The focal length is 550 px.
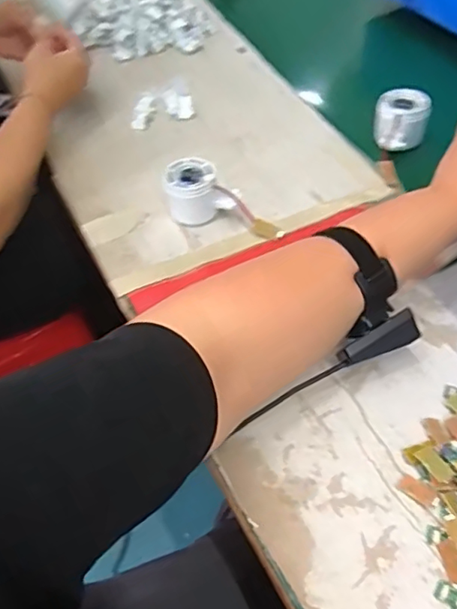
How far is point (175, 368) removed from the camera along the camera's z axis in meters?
0.368

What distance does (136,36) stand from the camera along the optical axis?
0.906 metres

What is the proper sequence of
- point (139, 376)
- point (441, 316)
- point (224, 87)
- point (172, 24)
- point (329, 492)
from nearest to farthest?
point (139, 376), point (329, 492), point (441, 316), point (224, 87), point (172, 24)

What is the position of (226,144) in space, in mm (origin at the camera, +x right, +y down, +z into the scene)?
(0, -201, 746)

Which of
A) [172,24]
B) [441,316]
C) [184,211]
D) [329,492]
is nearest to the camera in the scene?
[329,492]

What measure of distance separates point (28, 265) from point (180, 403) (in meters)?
0.503

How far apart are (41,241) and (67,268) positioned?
4.8 centimetres

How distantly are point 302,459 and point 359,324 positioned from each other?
0.123 meters

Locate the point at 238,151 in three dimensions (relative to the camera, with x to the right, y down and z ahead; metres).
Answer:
(0.014, -0.190, 0.735)

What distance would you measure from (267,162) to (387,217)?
0.940 feet

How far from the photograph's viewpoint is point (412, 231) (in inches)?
18.25

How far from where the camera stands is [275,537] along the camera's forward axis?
40.5cm

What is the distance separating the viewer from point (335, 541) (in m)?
0.397

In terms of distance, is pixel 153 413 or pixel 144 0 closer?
pixel 153 413

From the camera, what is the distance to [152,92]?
82.9 centimetres

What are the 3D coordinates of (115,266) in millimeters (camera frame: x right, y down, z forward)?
(-123, -38, 624)

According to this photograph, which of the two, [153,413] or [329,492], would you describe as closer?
[153,413]

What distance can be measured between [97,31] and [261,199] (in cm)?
46.4

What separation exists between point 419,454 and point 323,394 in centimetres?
10.0

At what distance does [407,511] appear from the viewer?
16.14 inches

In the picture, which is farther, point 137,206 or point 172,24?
point 172,24

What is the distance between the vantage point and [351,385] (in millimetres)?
489

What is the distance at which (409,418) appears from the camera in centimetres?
46.1
